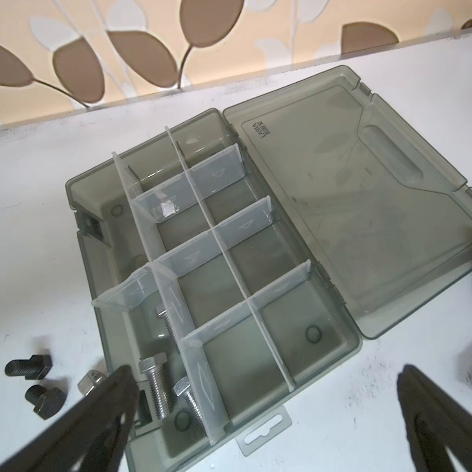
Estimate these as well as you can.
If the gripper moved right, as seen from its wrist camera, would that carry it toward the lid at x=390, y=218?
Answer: yes
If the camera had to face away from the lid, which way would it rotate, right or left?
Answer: left
